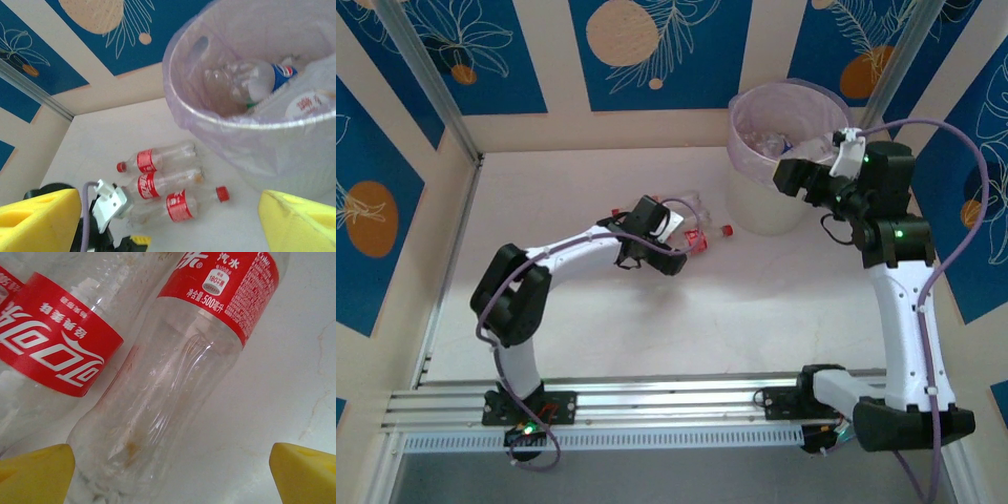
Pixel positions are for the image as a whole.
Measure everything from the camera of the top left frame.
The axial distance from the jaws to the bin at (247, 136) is 9.6 centimeters.
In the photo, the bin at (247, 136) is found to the right of the gripper.
